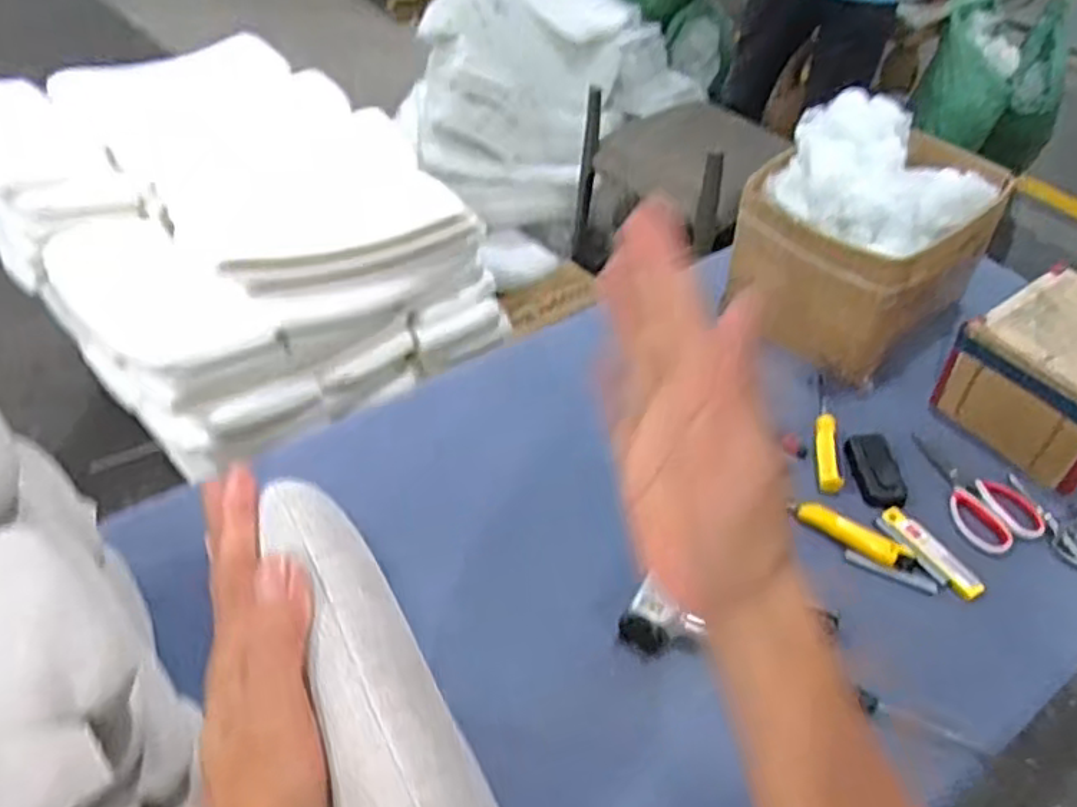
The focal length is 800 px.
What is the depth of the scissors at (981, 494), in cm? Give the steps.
Edge pixels: (915, 443), (1050, 517)
True span across the view ≈ 18.5 cm
Span in the image = √((1050 - 915)² + (517 - 443)²) = 154 px
Distance from the camera = focal length · true span / span in the image = 800 · 18.5 / 154 = 96.1 cm
